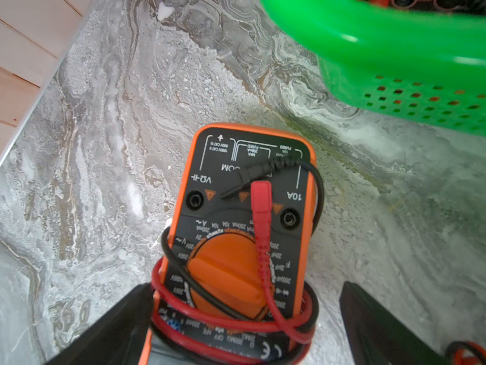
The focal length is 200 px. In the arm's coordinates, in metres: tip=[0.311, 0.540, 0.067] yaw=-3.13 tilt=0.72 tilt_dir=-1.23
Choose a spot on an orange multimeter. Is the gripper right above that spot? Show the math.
Orange multimeter: pixel (212, 228)
Going straight down, the gripper lands at: (250, 296)
Offset right in the picture ≈ -0.022 m
Offset up in the picture ≈ 0.028 m
Picture right, in the arm's axes = (cos(yaw), sin(yaw)) = (cos(-3.13), sin(-3.13)) = (-1.000, -0.012)
Picture up, in the arm's axes = (-sin(yaw), cos(yaw)) = (0.012, -1.000)
Move = offset right × picture right + offset up × picture up = -0.022 × (-1.000, -0.012) + 0.028 × (0.012, -1.000) = (0.022, -0.028) m
New position = tip + move = (0.311, 0.540) + (0.022, -0.028) = (0.333, 0.512) m
Length of the move = √(0.022² + (-0.028)²) = 0.036 m
Lined up (within 0.02 m)? 0.036 ≥ 0.02, so no
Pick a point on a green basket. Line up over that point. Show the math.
Green basket: pixel (457, 71)
Going straight down, the gripper lands at: (250, 296)
Offset right in the picture ≈ 0.081 m
Offset up in the picture ≈ 0.079 m
Picture right, in the arm's axes = (cos(yaw), sin(yaw)) = (cos(-3.13), sin(-3.13)) = (-1.000, -0.012)
Picture up, in the arm's axes = (-sin(yaw), cos(yaw)) = (0.012, -1.000)
Move = offset right × picture right + offset up × picture up = 0.081 × (-1.000, -0.012) + 0.079 × (0.012, -1.000) = (-0.080, -0.080) m
New position = tip + move = (0.311, 0.540) + (-0.080, -0.080) = (0.231, 0.460) m
Length of the move = √((-0.080)² + (-0.080)²) = 0.113 m
Lined up before moving (within 0.02 m)? 0.113 ≥ 0.02, so no
